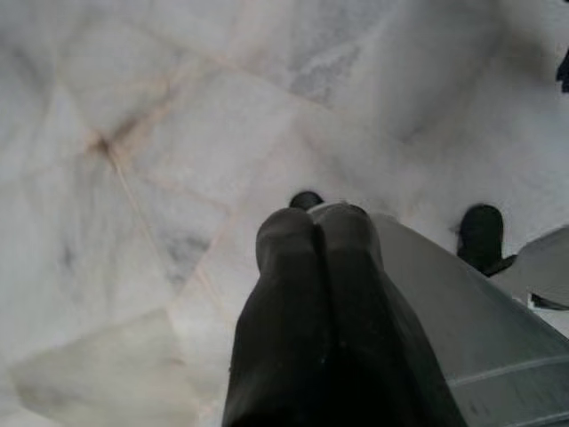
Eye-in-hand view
range to the spot at pixel (518, 207): 59.9 centimeters
the spot at pixel (274, 155) z distance from camera: 60.7 centimeters
the spot at pixel (482, 127) depth estimate: 58.7 centimeters
estimated 3D distance, the spot at pixel (165, 287) to the spot at pixel (518, 207): 62.4 centimeters
